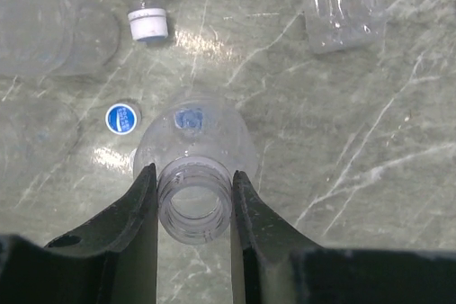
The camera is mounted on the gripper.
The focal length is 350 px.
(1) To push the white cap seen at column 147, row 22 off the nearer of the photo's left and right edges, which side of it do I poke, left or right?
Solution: right
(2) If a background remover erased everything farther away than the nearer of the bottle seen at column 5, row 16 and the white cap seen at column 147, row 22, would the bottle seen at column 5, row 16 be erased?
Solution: no
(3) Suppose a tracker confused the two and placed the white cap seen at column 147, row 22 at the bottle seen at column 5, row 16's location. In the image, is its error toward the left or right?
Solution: left
